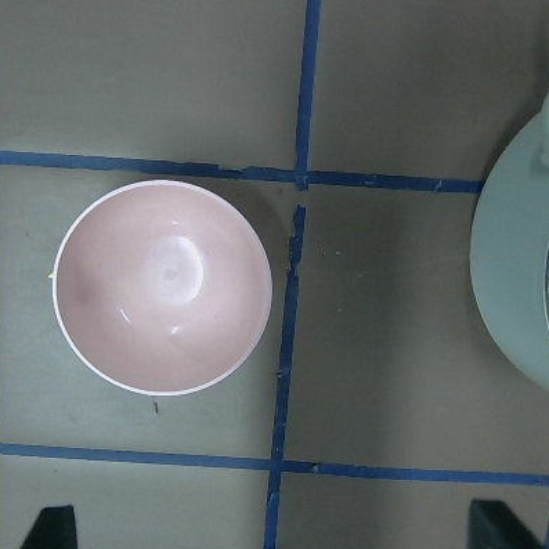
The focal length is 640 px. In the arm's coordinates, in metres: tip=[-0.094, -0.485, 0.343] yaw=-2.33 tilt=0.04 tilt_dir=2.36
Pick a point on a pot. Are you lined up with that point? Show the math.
Pot: pixel (512, 275)
Going straight down, the gripper lands at: (238, 306)
Gap right in the image: about 0.173 m
Gap up in the image: about 0.025 m
Image right, in the arm's axes = (cos(yaw), sin(yaw)) = (cos(-2.33), sin(-2.33)) = (-0.688, -0.725)
Image up, in the arm's axes = (-sin(yaw), cos(yaw)) = (0.725, -0.688)
Move = gap right * image right + gap up * image up = 0.173 * (-0.688, -0.725) + 0.025 * (0.725, -0.688) = (-0.101, -0.143) m
Target = tip + move = (-0.094, -0.485) + (-0.101, -0.143) = (-0.195, -0.628) m
Distance to move = sqrt((-0.101)^2 + (-0.143)^2) = 0.175 m
Lined up (within 0.02 m)? 0.175 >= 0.02, so no
